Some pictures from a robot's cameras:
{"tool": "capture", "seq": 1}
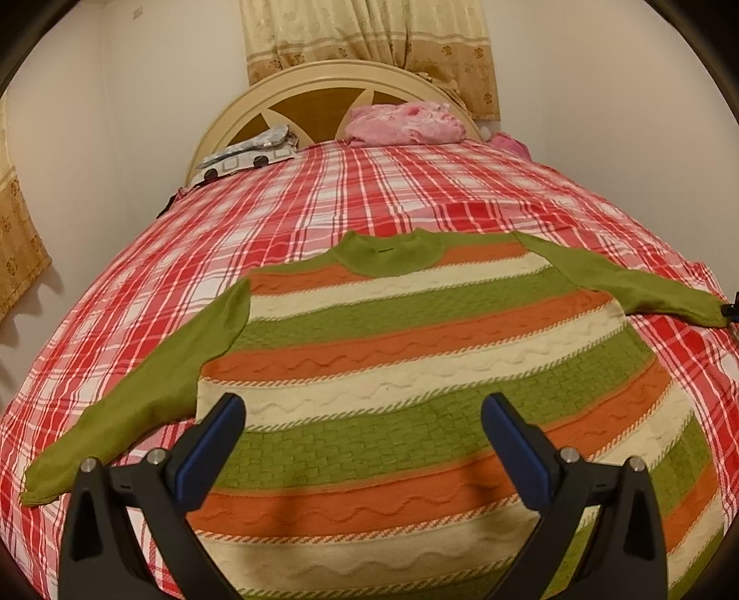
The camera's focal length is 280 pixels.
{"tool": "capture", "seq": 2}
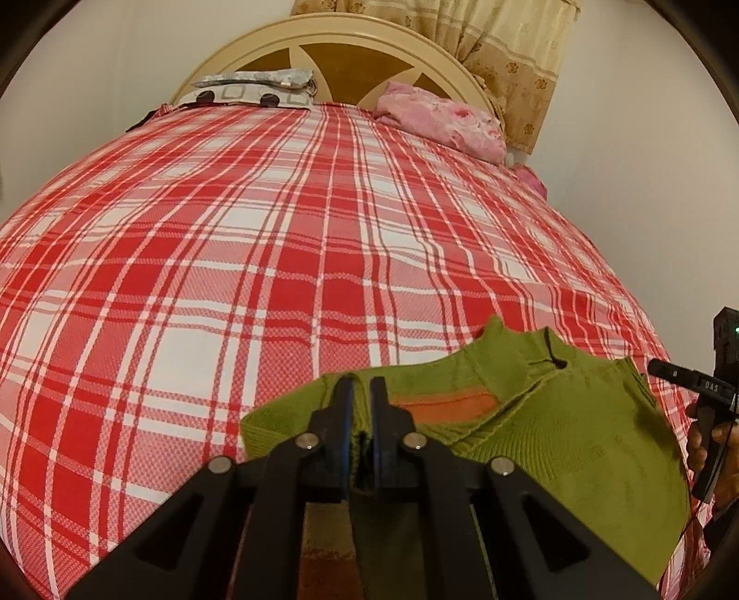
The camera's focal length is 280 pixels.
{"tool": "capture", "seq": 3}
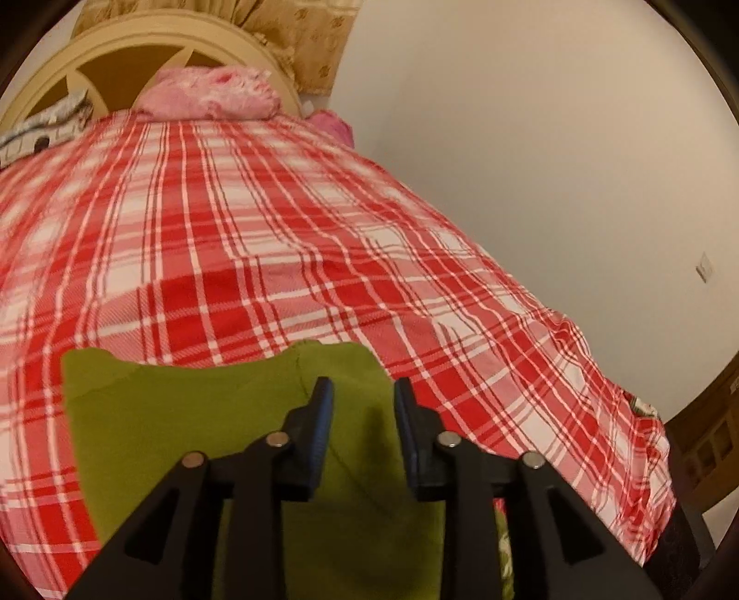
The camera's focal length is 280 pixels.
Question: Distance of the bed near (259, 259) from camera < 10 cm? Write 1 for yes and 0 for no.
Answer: 0

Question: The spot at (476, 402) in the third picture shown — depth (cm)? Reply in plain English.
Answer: About 25.7 cm from the camera.

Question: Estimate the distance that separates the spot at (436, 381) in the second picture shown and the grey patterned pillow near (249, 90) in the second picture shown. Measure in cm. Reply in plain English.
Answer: Roughly 121.3 cm in a straight line.

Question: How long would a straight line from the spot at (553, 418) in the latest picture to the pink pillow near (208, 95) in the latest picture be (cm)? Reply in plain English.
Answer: My estimate is 122.5 cm.

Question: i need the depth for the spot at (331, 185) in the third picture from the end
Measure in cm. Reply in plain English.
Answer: It's 65.4 cm away.

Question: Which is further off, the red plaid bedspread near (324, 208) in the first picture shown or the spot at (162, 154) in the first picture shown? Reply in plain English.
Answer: The spot at (162, 154) in the first picture shown, I'd say.

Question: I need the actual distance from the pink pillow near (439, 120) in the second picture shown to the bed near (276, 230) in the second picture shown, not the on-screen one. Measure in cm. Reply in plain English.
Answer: ~99.8 cm

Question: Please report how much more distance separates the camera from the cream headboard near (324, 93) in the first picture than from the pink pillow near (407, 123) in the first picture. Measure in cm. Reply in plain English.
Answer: By about 16.1 cm.

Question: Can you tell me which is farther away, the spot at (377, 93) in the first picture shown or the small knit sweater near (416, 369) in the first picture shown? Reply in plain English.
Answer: the spot at (377, 93) in the first picture shown

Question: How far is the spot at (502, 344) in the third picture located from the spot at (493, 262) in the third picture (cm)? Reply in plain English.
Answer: approx 26.3 cm

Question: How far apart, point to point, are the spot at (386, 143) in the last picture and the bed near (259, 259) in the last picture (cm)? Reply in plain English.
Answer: Estimated: 172.8 cm.

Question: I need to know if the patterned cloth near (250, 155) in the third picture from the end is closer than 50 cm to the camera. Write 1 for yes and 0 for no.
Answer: 0

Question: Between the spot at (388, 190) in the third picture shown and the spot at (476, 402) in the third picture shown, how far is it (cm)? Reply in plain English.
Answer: 47.8 cm

